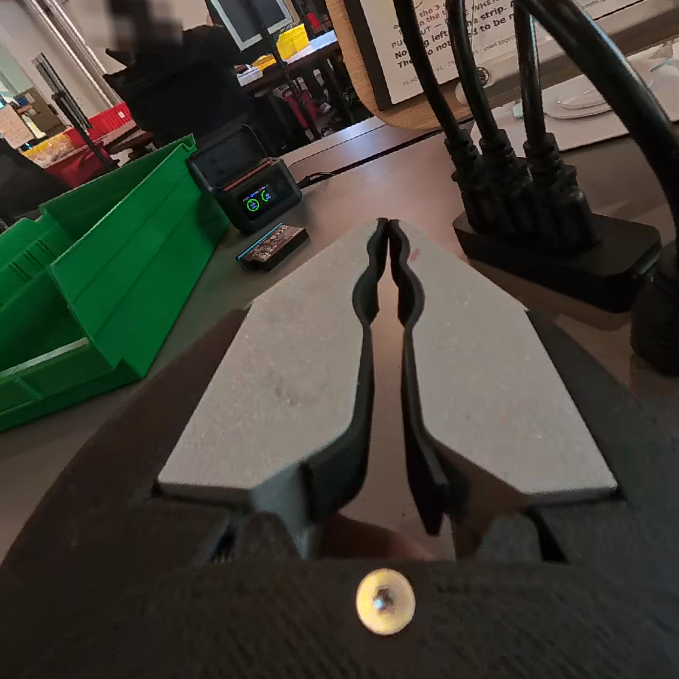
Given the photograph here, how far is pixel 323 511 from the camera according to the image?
0.264 feet

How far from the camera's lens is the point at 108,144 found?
247.4 cm

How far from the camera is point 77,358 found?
337mm

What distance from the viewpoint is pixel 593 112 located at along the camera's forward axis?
340 mm

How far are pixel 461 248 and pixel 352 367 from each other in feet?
0.795

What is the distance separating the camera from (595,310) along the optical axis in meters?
0.216

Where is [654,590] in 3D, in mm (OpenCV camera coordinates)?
(36, 28, 56)

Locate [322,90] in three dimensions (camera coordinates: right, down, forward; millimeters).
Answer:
(-128, -2125, 3849)

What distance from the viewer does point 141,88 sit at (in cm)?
191.6

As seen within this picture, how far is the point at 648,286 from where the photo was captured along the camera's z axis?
153mm

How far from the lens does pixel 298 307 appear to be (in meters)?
0.098

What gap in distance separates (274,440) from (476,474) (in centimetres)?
2.9

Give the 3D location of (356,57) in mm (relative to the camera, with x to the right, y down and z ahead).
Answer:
(12, -185, 291)

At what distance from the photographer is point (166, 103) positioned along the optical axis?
2.002 meters
